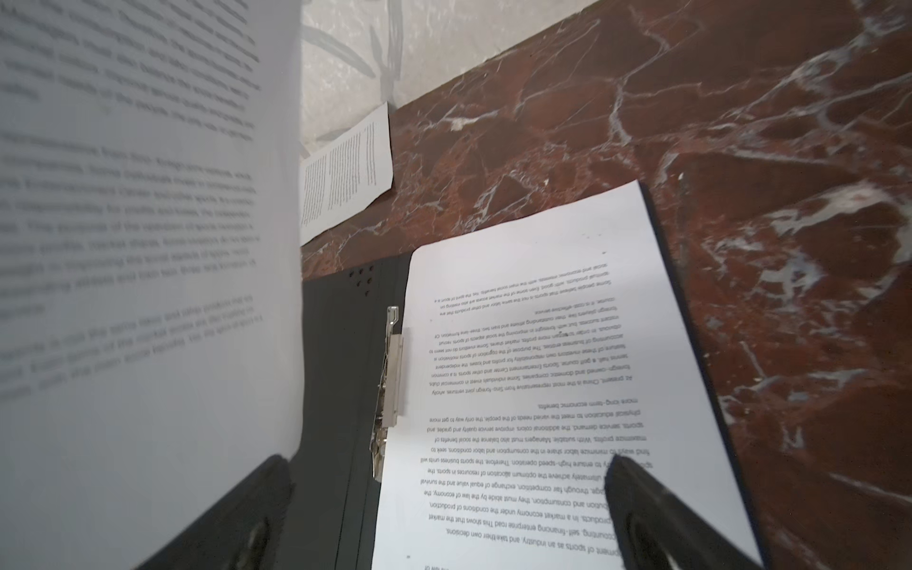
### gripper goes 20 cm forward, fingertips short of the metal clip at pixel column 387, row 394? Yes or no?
No.

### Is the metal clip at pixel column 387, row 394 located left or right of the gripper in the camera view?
Left.

